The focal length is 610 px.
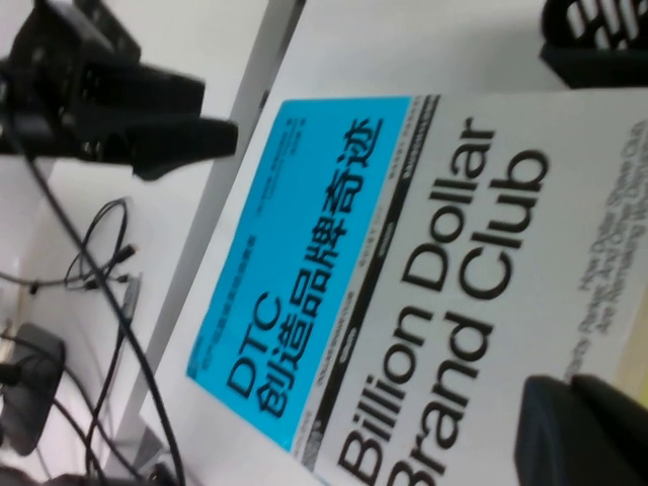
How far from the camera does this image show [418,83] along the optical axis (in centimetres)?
46.8

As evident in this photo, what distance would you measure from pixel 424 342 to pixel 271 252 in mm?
120

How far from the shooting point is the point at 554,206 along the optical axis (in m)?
0.214

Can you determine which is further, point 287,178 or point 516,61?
point 516,61

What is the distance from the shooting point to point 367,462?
24.4cm

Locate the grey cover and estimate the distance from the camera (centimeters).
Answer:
(456,274), 23.7 centimeters

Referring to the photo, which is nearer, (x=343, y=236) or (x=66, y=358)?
(x=343, y=236)

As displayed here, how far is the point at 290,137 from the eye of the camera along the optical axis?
0.348 m

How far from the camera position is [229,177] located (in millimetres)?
740

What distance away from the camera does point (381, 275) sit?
26.8 cm

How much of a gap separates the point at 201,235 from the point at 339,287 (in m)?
0.473

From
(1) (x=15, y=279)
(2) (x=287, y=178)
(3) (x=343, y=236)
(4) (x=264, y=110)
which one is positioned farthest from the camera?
(1) (x=15, y=279)

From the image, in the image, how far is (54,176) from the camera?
3.704 ft

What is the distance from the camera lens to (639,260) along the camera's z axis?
18.9cm

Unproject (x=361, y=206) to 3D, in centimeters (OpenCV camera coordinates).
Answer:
(1.9, -2.4, 29.0)

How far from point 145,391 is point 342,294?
51.6 cm

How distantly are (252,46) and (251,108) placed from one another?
0.073 metres

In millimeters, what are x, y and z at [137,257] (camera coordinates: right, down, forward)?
(-239, 1, 801)
